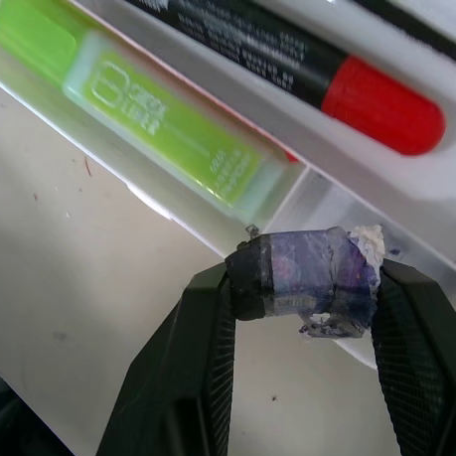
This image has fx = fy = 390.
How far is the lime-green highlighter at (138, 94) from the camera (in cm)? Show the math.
Physical size ≈ 2.2 cm
Edge pixels: (114, 130), (153, 73)
Apparent size = √((153 - 114)² + (130 - 73)²) = 69 px
Distance = focal length × physical size / apparent size = 390 × 2.2 / 69 = 12.4 cm
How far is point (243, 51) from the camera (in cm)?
10.9
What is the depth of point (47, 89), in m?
0.13
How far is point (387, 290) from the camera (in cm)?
8.2
